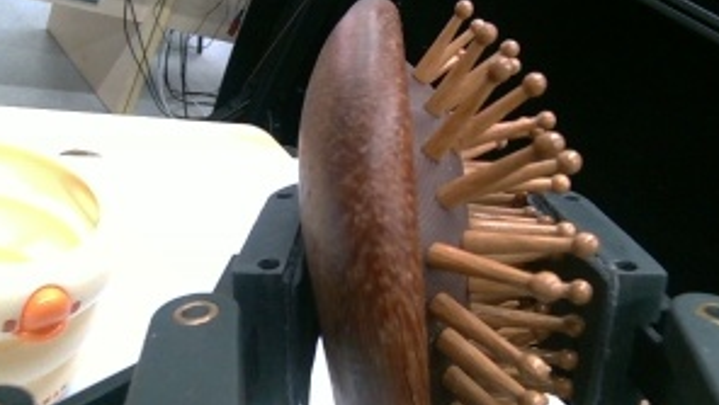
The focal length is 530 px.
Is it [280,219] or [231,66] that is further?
[231,66]

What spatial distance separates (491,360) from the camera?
0.08 metres

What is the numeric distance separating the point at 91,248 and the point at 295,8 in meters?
1.27

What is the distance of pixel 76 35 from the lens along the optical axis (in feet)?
5.71

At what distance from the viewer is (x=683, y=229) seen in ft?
3.33

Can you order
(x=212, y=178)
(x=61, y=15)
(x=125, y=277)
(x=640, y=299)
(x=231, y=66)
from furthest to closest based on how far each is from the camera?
1. (x=61, y=15)
2. (x=231, y=66)
3. (x=212, y=178)
4. (x=125, y=277)
5. (x=640, y=299)

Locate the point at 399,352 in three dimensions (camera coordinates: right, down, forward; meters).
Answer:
(0.005, 0.020, 0.069)

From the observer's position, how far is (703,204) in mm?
991

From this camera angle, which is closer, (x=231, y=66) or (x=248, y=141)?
(x=248, y=141)

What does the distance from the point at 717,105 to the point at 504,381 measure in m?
1.10

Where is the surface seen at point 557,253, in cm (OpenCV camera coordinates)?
(3.3, 0.9, 8.8)

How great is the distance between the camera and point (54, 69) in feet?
5.51

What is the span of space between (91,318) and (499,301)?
0.20 metres

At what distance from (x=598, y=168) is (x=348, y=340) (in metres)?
1.16

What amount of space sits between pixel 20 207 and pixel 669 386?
0.869ft

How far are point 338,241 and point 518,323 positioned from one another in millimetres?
35

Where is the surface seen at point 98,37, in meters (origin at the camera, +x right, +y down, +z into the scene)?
(-0.819, -0.519, 1.651)

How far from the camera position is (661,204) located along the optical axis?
3.395ft

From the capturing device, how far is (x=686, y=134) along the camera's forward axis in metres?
0.99

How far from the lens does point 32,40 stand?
1752 mm

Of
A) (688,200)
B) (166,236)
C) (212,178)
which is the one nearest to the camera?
(166,236)

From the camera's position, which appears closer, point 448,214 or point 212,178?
point 448,214

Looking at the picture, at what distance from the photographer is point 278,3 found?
138.0cm
